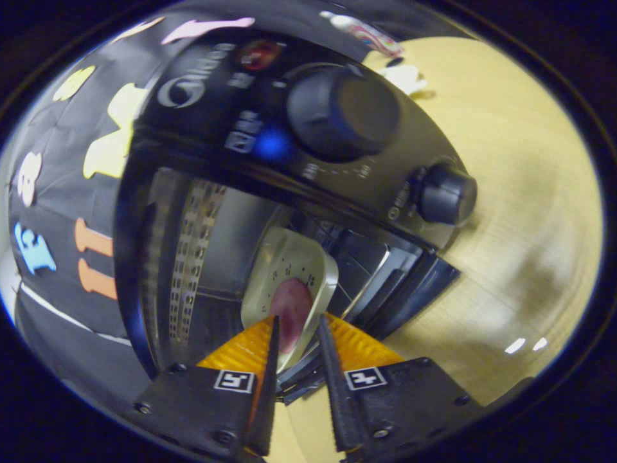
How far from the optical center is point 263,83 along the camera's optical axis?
0.143 feet

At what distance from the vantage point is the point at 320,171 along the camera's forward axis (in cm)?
6.5

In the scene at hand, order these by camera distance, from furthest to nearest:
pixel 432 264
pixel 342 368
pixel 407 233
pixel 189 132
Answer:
pixel 432 264 → pixel 407 233 → pixel 342 368 → pixel 189 132

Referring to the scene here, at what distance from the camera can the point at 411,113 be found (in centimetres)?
6.6

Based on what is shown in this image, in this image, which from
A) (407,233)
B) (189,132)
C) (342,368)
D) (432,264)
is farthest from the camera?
(432,264)

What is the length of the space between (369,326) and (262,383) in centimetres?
12.0

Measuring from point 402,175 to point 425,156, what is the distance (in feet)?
0.066

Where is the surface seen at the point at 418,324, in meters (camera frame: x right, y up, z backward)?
(0.099, -0.091, -0.144)

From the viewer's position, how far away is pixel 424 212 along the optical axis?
93 millimetres

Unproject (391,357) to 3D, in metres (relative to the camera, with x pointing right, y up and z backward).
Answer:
(0.042, -0.069, -0.076)

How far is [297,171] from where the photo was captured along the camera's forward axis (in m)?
0.062

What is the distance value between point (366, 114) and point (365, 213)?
0.046 m

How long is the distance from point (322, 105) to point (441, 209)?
0.078 m

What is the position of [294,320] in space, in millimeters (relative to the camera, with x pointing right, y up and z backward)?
(-9, -71, -132)

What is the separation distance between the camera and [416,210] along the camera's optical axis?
0.311ft

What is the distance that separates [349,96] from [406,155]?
4.5 centimetres

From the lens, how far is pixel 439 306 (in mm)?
136

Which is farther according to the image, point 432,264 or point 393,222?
point 432,264

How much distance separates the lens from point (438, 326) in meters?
0.129

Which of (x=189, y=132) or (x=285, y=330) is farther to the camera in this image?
(x=285, y=330)

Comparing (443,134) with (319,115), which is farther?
(443,134)

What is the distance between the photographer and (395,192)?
83 mm

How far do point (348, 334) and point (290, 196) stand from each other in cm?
9.4
